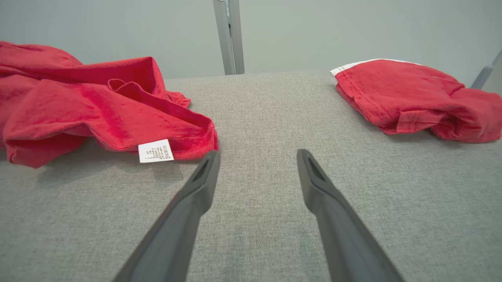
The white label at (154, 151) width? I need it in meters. 0.027
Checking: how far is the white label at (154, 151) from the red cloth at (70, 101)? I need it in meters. 0.103
